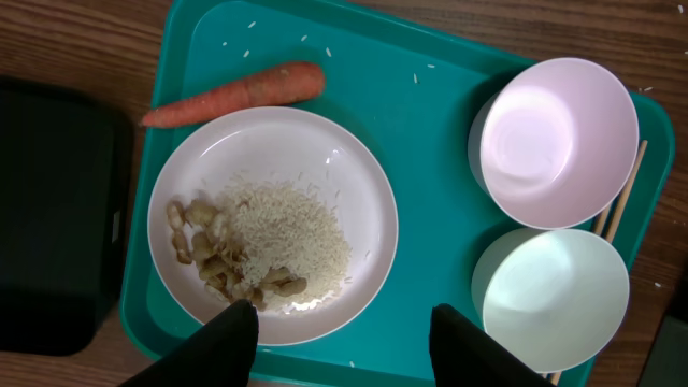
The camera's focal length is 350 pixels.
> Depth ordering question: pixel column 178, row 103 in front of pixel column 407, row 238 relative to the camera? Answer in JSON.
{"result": true}
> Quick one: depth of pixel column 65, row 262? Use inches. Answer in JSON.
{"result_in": 10.6}
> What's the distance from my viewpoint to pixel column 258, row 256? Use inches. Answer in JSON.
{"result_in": 10.2}
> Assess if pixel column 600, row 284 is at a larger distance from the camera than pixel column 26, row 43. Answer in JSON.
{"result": true}
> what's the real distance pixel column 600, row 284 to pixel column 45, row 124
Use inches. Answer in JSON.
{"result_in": 17.5}
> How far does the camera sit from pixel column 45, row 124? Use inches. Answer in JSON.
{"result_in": 9.8}
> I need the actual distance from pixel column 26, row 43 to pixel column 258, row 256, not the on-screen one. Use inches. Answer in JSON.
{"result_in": 8.7}
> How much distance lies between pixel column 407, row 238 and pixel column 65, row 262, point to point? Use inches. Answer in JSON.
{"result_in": 10.7}
